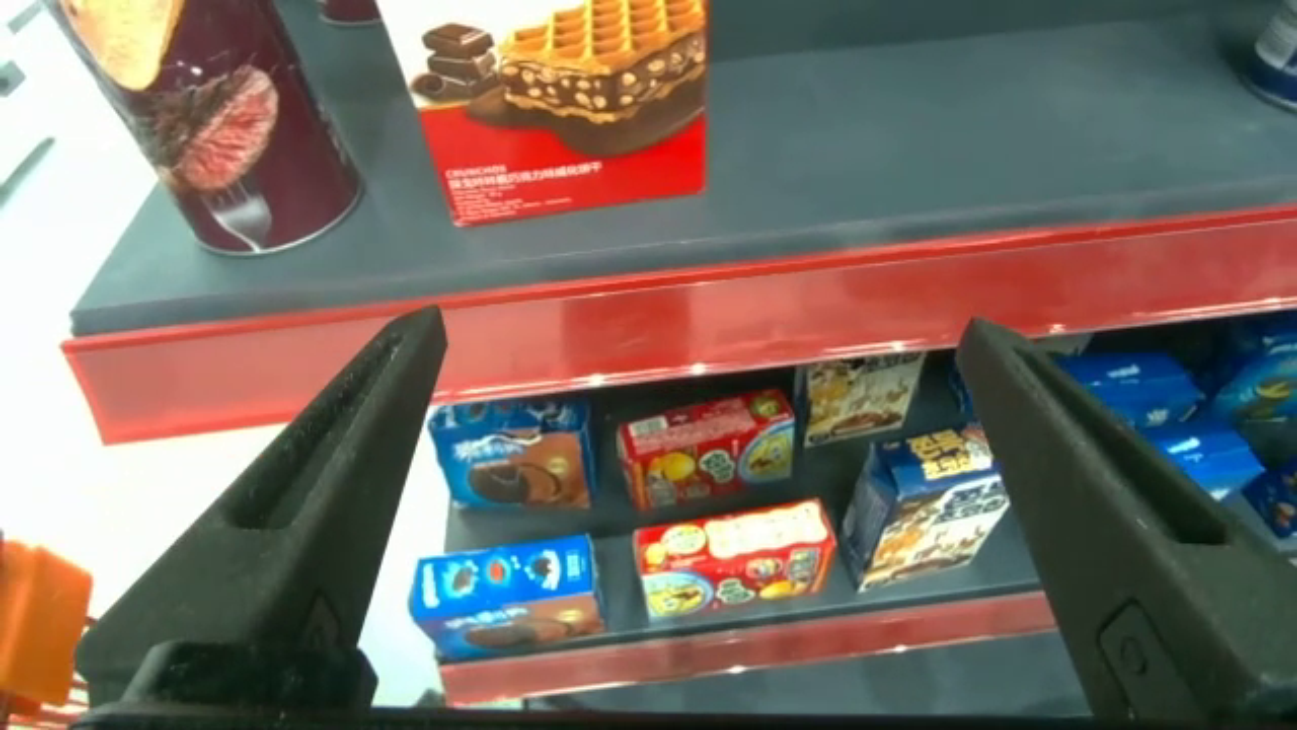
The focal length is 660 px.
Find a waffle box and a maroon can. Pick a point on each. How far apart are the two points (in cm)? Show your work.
Waffle box: pixel (556, 84), depth ≈ 20.1 cm
Maroon can: pixel (191, 59), depth ≈ 18.5 cm
Difference in the image plane ≈ 10.1 cm
Depth difference = 20.1 - 18.5 = 1.6 cm
Straight-line distance = √(difference in the image plane² + depth difference²) = √(10.1² + 1.6²) = 10.2 cm
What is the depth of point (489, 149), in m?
0.21
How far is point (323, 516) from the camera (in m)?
0.08
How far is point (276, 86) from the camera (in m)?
0.20
